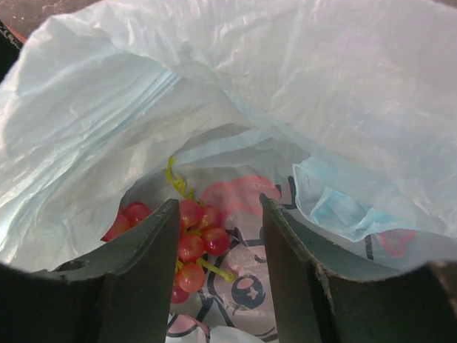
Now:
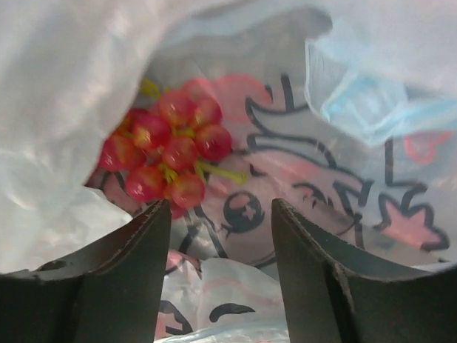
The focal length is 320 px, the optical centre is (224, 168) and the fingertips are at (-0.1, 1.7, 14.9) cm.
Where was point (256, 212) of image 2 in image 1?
[258, 293]
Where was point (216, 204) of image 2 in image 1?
[226, 284]
